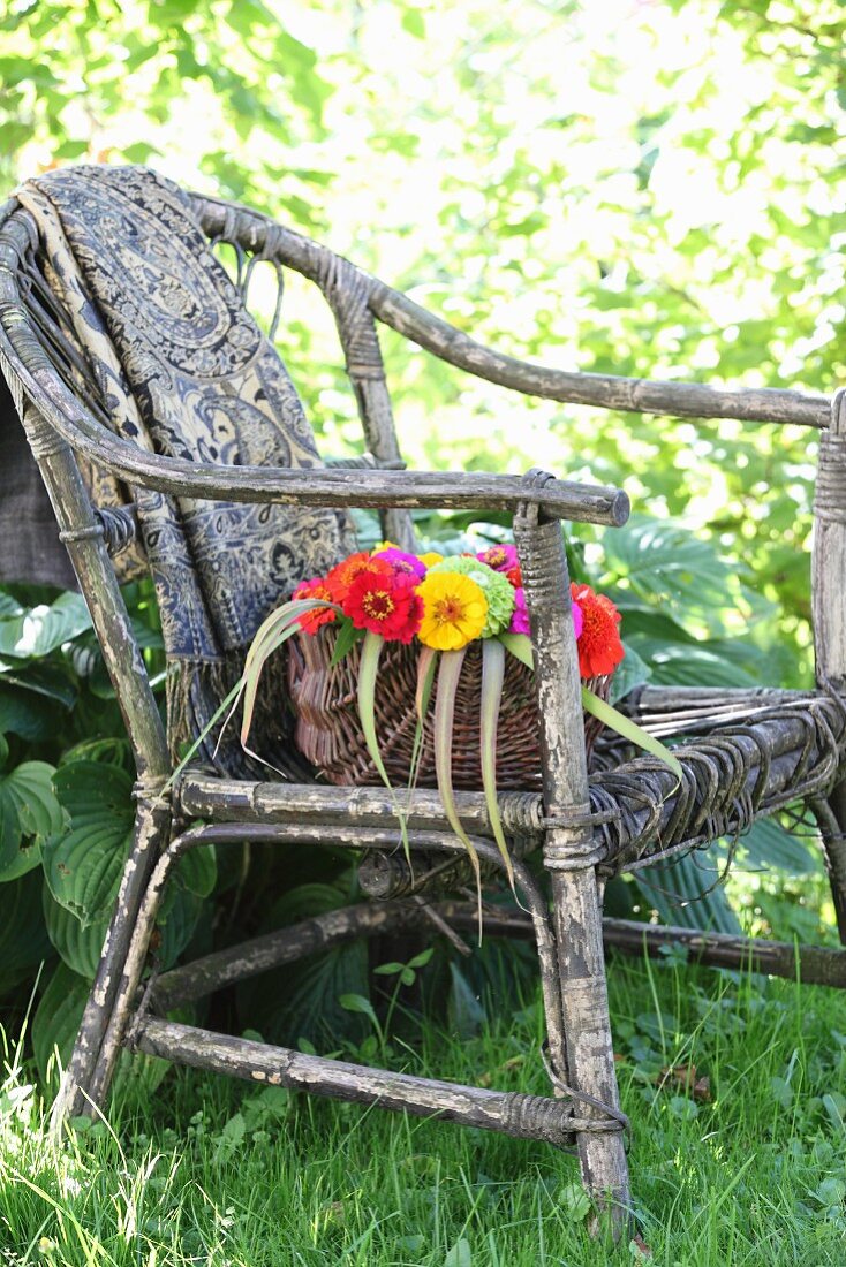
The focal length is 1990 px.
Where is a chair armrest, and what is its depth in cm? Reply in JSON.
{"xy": [488, 357], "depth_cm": 208.5}
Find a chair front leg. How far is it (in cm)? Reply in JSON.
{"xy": [571, 864], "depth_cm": 153.9}
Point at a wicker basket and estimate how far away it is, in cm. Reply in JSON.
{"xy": [400, 718], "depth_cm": 164.4}
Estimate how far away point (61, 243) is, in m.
1.836
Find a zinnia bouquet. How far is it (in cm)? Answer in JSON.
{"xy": [437, 653], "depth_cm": 160.3}
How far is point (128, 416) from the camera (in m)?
1.815
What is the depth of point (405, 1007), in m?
2.174
